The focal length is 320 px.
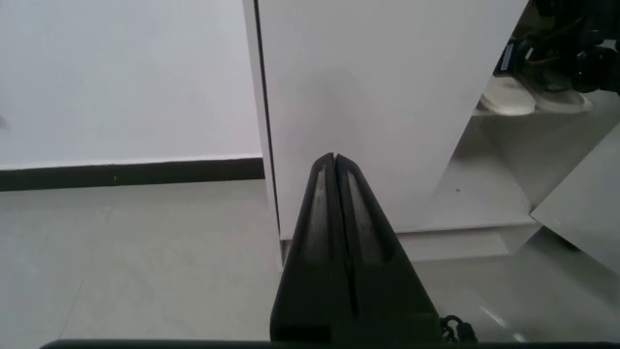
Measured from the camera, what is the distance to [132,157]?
2.029 feet

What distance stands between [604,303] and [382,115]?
59.5cm

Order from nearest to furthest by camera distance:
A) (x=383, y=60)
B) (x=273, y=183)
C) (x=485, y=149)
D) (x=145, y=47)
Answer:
(x=383, y=60)
(x=273, y=183)
(x=145, y=47)
(x=485, y=149)

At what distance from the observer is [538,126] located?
1.624 feet

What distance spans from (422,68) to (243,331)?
18.17 inches

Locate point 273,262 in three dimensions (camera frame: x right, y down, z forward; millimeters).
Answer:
(-64, 155, 577)

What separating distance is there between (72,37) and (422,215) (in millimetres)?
575

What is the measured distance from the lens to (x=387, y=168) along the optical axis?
0.373m

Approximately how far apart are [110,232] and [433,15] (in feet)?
2.102

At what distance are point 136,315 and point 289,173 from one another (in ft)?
1.259

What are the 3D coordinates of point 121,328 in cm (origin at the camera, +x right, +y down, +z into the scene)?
(-30.2, 24.5, 50.6)

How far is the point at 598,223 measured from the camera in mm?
423

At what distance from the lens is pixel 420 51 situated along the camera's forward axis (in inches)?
10.52

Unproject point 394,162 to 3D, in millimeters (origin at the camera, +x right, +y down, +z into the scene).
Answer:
(100, -17, 366)

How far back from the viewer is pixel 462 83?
294 millimetres

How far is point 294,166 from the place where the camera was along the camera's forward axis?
1.166ft

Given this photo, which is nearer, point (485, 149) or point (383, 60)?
point (383, 60)

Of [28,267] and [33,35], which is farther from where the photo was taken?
[28,267]

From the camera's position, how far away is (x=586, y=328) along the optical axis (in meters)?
0.536

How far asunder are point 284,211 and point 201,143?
282mm

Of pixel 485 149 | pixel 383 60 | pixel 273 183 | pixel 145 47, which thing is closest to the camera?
pixel 383 60

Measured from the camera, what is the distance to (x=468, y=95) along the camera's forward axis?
304 mm
